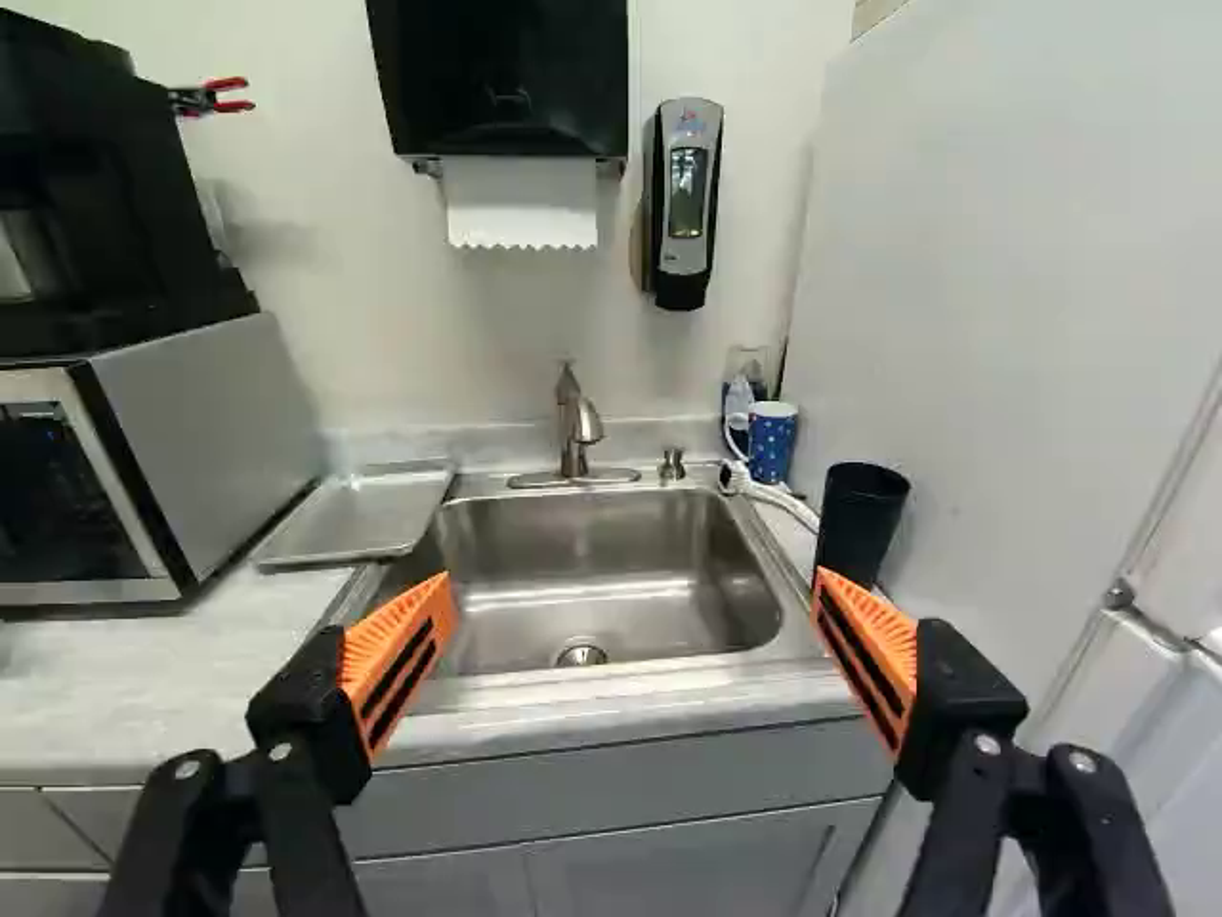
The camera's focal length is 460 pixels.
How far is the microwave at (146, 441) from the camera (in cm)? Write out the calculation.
Real size ≈ 29.9 cm
Edges: (129, 347), (175, 597)
Size in the image = √((175 - 129)² + (597 - 347)²) = 254 px
Depth = focal length × real size / size in the image = 460 × 29.9 / 254 = 54.1 cm
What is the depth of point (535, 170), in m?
0.610
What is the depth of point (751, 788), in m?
0.528
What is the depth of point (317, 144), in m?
0.704
